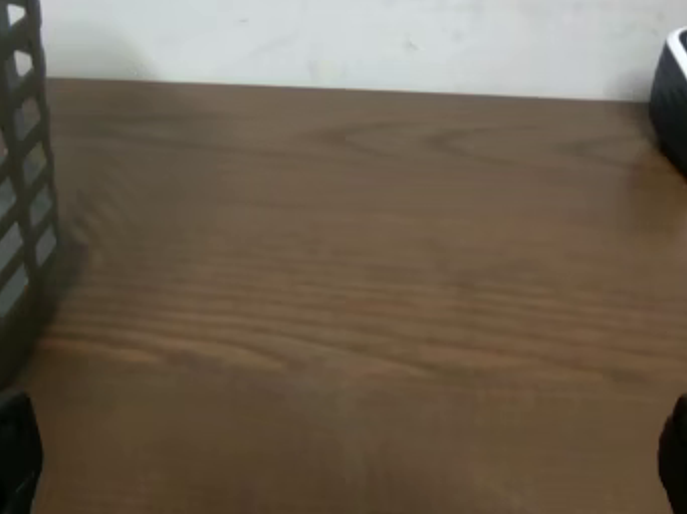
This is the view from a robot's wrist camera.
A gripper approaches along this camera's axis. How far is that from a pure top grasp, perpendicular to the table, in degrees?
52
